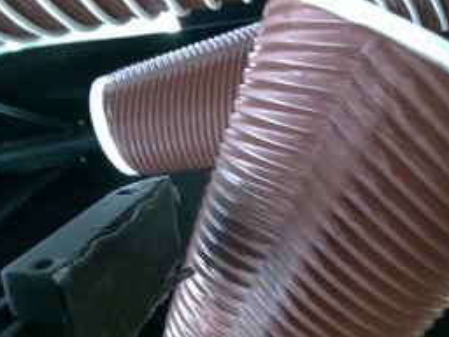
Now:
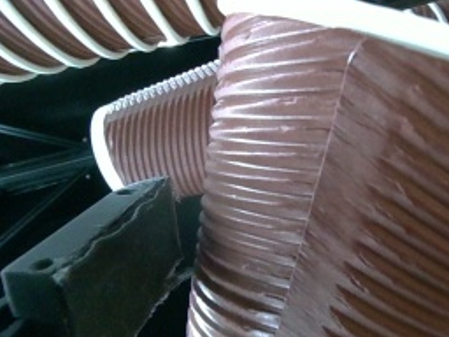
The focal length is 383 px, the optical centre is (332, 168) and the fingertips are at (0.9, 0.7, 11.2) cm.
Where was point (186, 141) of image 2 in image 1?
[183, 114]
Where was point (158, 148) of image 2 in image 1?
[156, 119]
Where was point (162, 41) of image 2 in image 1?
[163, 11]
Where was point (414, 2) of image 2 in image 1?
out of view
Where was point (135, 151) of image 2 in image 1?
[133, 122]
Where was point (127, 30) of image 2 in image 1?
out of view
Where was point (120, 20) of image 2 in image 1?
out of view
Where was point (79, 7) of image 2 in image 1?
out of view
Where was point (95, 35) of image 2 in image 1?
[99, 1]
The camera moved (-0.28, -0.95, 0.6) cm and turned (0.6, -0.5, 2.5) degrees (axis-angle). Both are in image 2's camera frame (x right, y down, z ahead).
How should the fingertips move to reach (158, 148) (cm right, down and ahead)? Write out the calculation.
Same point in image 1: (156, 119)
Lens distortion: small
Without the rotation = (156, 119) rotated by (-0.6, 0.5, -2.5) degrees = (158, 131)
Shift in y = 131 - 148 = -17 px
Pixels from centre = 131 - 168 = -37 px
Depth = (focal length × move down - pixels from centre × move ahead) / shift = (383 × (-0.95) - (-37) × 0.6) / (-17) = (-363.85 - (-22.2)) / (-17) = -341.65 / (-17) = 20.1 cm
Right of the camera = (x - centre x) × depth / focal length = (158 - 332) × 20.1 / 383 = -9.1 cm
Down from the camera = (y - centre y) × depth / focal length = (148 - 168) × 20.1 / 383 = -1.0 cm
From the fingertips = (right, down, depth) - fingertips = (-9.1, -1.0, 20.1) - (0.9, 0.7, 11.2) = (-10.0, -1.7, 8.9) cm
Between the fingers? no
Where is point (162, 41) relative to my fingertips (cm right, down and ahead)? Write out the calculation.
Same point in image 1: (163, 11)
Lens distortion: small
Without the rotation = (163, 11) rotated by (-0.6, 0.5, -2.5) degrees = (161, 24)
Shift in y = 24 - 41 = -17 px
Pixels from centre = 24 - 168 = -144 px
Depth = (focal length × move down - pixels from centre × move ahead) / shift = (383 × (-0.95) - (-144) × 0.6) / (-17) = (-363.85 - (-86.4)) / (-17) = -277.45 / (-17) = 16.3 cm
Right of the camera = (x - centre x) × depth / focal length = (162 - 332) × 16.3 / 383 = -7.2 cm
Down from the camera = (y - centre y) × depth / focal length = (41 - 168) × 16.3 / 383 = -5.4 cm
From the fingertips = (right, down, depth) - fingertips = (-7.2, -5.4, 16.3) - (0.9, 0.7, 11.2) = (-8.1, -6.1, 5.1) cm
Between the fingers? no
